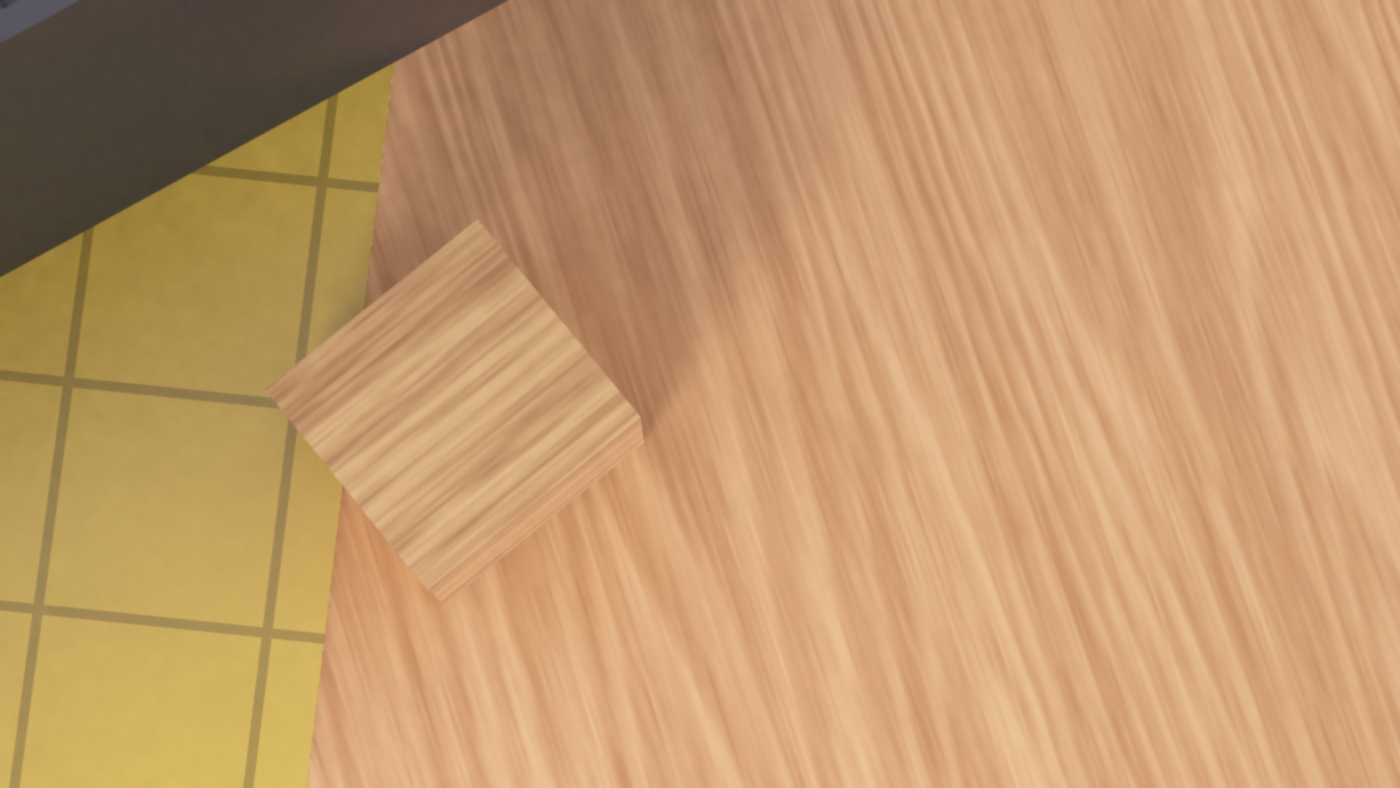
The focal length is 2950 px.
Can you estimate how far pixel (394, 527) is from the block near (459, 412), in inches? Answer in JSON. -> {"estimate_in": 0.9}
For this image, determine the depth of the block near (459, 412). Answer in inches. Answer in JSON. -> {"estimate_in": 20.9}
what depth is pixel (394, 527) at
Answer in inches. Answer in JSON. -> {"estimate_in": 20.8}
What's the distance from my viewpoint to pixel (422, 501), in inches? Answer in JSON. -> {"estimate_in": 20.8}
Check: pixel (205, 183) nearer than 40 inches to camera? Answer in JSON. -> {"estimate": true}
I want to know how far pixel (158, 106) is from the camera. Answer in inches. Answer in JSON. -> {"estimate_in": 20.8}
